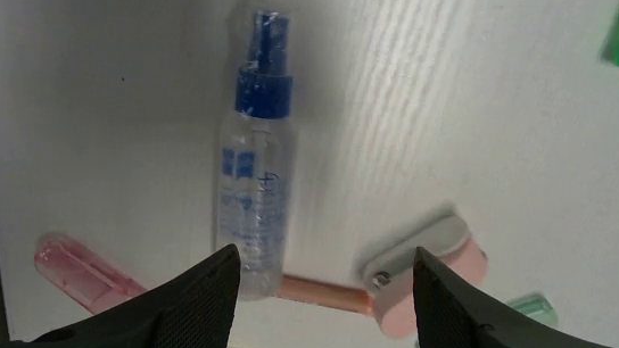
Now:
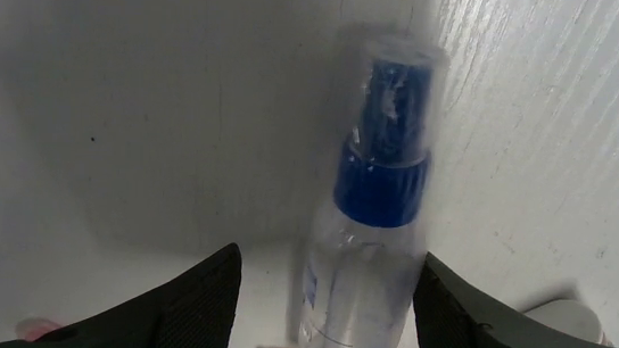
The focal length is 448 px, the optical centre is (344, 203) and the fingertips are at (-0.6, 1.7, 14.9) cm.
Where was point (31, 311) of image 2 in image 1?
[51, 223]
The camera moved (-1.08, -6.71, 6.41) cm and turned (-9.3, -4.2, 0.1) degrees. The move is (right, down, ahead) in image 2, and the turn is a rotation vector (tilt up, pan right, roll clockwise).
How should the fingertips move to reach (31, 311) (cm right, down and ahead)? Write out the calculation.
Match in image 1: (51, 223)
Lens distortion: small
Without the rotation = (51, 223) rotated by (9.3, 4.2, -0.1) degrees = (94, 151)
Parallax in y = 151 - 311 = -160 px
Pixels from centre = 151 - 203 = -52 px
Depth = (focal length · move down - pixels from centre · move ahead) / parallax = (448 · (-6.71) - (-52) · 6.41) / (-160) = (-3006.08 - (-333.32)) / (-160) = -2672.76 / (-160) = 16.7 cm
Right of the camera ≈ -11.8 cm
Down from the camera ≈ 4.1 cm
Offset = (right, down, depth) - fingertips = (-11.8, 4.1, 16.7) - (-0.6, 1.7, 14.9) = (-11.2, 2.4, 1.8) cm
Between the fingers? no
